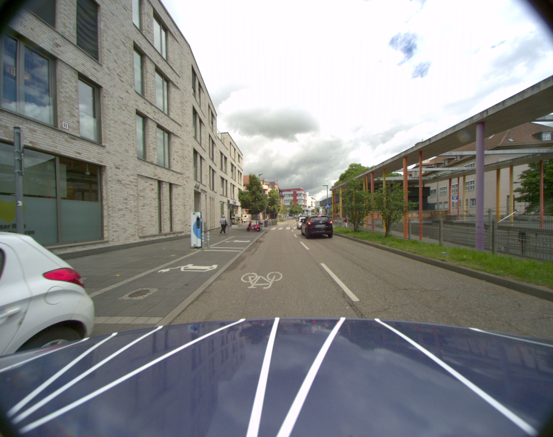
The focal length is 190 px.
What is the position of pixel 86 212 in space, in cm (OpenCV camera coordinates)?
(-769, -33, 780)

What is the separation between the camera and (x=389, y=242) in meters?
9.84

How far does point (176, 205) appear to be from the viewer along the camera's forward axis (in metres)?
13.1

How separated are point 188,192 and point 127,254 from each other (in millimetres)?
6630

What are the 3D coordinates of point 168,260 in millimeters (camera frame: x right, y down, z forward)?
(-4290, 1559, 7651)

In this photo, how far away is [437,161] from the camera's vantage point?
5510cm

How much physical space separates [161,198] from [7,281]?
1152cm

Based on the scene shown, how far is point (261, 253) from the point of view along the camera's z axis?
9.20 m

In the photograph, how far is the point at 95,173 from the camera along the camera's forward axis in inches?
327

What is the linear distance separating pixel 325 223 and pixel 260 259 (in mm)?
6156

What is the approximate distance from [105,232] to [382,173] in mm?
23049

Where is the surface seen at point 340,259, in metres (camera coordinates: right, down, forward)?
(2.51, 1.55, 7.77)

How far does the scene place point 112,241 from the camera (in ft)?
28.5

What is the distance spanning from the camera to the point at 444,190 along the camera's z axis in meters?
45.6

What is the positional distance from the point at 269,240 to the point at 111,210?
359 inches

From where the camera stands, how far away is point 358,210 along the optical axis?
13555 millimetres

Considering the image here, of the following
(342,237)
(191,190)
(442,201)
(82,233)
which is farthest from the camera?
(442,201)

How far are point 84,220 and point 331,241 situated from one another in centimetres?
1256

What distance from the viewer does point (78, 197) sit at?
10.2 meters

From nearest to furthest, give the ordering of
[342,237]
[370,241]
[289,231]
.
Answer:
[370,241]
[342,237]
[289,231]

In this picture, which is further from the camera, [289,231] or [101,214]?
[289,231]

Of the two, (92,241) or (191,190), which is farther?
(191,190)
